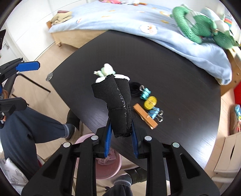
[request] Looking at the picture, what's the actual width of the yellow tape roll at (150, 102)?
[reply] 2.1 cm
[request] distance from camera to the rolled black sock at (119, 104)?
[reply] 9.9 cm
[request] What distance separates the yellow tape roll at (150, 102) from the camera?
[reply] 18.8 cm
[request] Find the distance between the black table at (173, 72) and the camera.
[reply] 23.7 cm
